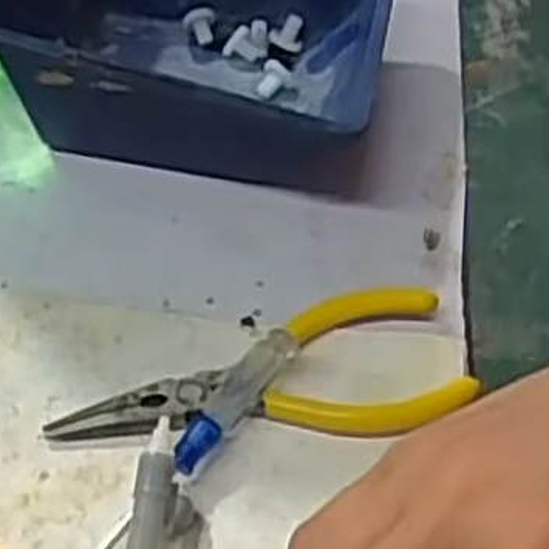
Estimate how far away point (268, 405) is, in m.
0.346
